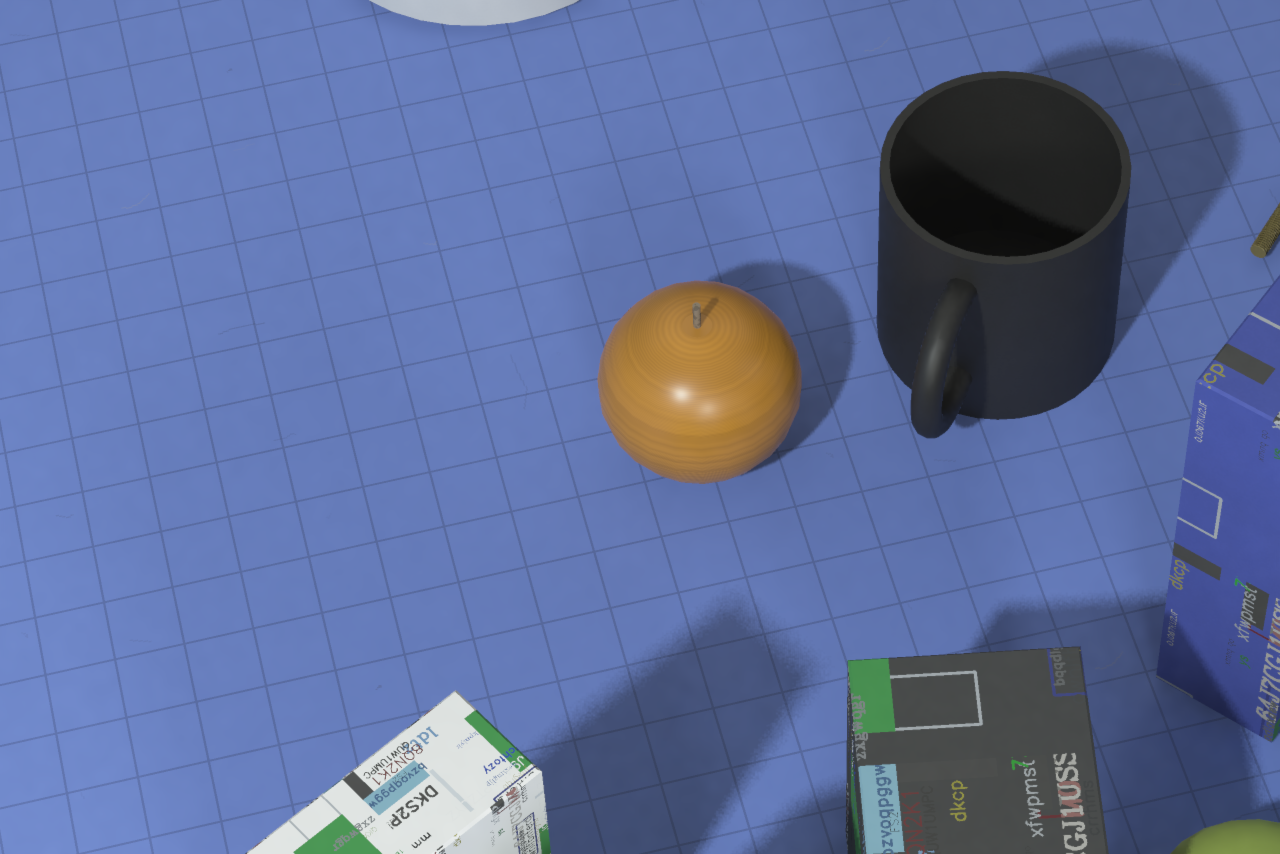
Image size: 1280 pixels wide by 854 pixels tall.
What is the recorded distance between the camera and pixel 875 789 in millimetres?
1057

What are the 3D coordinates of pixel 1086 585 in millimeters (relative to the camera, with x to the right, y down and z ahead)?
(141, 50, 1211)

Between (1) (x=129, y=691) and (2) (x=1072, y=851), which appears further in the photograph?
(1) (x=129, y=691)

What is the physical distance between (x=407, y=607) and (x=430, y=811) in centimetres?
23.2

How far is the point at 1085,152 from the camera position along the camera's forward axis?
123.8cm

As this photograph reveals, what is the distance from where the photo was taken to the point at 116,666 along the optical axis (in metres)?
1.207

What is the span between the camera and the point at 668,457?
120.7cm

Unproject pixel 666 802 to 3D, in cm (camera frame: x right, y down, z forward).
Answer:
(0.8, 11.5, 117.1)

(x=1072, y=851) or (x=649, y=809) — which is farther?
(x=649, y=809)

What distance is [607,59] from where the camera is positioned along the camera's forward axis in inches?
53.06

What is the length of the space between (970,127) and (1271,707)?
21.9 cm

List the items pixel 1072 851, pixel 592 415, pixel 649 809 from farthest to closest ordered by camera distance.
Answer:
pixel 592 415, pixel 649 809, pixel 1072 851

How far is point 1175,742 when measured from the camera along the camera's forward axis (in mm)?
1177

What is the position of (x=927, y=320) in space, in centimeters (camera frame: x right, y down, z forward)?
(9.2, -3.4, 122.2)

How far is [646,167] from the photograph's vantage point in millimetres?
1318

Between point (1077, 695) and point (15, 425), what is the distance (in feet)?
1.274

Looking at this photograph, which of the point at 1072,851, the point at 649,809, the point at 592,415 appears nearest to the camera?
the point at 1072,851

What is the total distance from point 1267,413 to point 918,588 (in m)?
0.187

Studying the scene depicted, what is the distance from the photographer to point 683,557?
1.223 m

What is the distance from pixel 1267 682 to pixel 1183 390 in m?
0.136

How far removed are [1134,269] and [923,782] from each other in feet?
0.939

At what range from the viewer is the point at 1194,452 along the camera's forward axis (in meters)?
1.089
